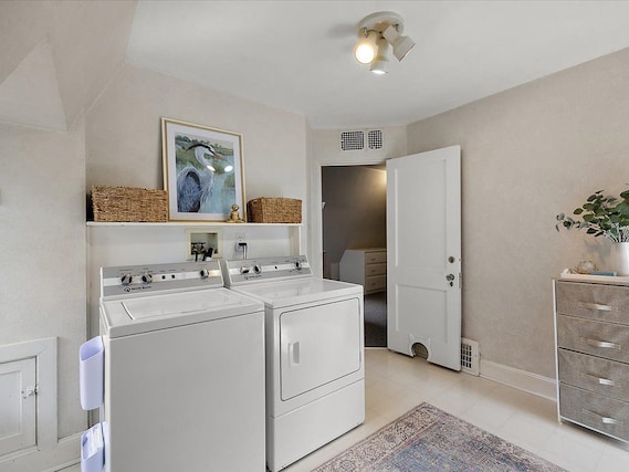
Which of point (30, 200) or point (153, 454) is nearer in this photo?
point (153, 454)

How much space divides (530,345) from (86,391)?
109 inches

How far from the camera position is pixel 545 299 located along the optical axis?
2263mm

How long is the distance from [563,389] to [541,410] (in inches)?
12.2

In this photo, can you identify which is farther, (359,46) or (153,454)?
(359,46)

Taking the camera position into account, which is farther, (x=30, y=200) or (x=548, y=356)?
(x=548, y=356)

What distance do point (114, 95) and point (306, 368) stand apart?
2001mm

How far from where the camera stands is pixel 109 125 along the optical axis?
2.00 m

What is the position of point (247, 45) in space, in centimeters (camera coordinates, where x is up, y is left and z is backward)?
(110, 39, -188)

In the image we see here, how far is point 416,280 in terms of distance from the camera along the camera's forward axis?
3028 mm

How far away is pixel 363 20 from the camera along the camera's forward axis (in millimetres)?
1608

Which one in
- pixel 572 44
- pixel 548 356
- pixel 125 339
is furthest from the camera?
pixel 548 356

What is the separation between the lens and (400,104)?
2.73m

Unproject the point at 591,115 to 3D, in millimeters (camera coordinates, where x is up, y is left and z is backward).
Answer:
(795, -1834, -2036)

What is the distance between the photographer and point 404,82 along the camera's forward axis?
2.32 meters

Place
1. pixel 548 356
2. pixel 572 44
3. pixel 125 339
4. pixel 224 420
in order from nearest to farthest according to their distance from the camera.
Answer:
pixel 125 339
pixel 224 420
pixel 572 44
pixel 548 356

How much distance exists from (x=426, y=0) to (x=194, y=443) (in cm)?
229

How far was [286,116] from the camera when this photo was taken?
110 inches

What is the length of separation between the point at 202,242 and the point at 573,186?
2.59 meters

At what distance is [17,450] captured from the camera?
1631mm

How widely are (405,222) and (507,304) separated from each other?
3.70ft

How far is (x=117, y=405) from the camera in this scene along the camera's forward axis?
1282mm

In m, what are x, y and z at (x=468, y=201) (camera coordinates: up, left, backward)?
(0.30, -1.35, -2.74)
